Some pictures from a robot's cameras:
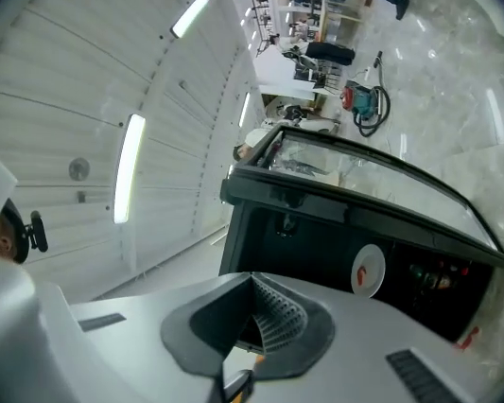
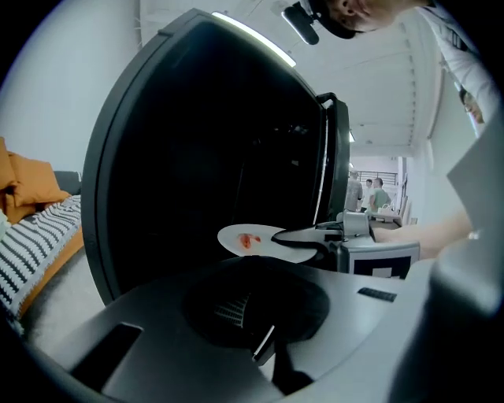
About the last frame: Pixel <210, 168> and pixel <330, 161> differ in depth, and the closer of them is pixel <330, 161>.
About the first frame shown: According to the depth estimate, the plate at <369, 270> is 29 centimeters from the camera.
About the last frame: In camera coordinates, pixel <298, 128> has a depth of 25 centimeters.
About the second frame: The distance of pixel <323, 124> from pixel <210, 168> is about 36 centimeters.
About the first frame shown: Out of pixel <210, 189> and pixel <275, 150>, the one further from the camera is pixel <210, 189>.
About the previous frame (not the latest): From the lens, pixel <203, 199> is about 333 centimeters away.
